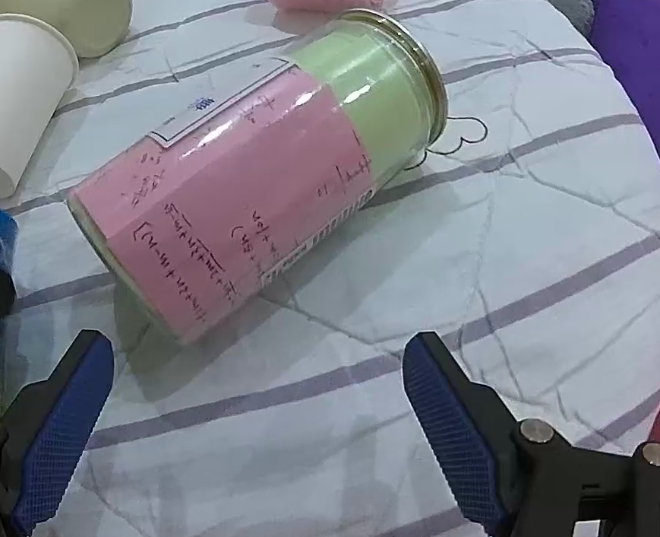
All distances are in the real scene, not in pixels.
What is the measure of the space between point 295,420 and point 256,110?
0.326 feet

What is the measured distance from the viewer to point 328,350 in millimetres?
161

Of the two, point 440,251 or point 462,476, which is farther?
point 440,251

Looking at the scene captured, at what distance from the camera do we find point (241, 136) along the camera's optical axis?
132 millimetres

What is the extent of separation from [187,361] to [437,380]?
0.315 ft

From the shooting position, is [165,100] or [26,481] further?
[165,100]

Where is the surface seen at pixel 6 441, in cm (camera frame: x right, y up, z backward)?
(-5.6, -3.3, -6.6)

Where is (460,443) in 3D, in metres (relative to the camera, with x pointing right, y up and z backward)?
(0.027, -0.035, -0.088)

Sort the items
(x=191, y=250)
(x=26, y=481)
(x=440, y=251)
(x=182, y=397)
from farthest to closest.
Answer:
(x=440, y=251), (x=182, y=397), (x=191, y=250), (x=26, y=481)

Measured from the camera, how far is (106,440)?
0.146 meters

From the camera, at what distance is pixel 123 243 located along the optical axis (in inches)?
4.65

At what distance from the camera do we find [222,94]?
14.0cm

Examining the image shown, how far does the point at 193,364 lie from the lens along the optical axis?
160mm

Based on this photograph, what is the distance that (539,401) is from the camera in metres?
0.147

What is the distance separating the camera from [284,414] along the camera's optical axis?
0.493 feet

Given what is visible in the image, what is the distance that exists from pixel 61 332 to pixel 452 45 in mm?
248

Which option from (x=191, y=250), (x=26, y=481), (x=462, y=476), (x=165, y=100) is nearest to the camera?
(x=26, y=481)

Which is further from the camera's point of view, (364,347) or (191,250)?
(364,347)

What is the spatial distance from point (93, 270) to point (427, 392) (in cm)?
14.8

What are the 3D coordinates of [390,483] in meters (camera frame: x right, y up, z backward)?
(0.021, -0.068, -0.138)

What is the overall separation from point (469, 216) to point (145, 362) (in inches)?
5.44

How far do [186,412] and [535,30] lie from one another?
0.931 feet

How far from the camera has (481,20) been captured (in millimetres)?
253
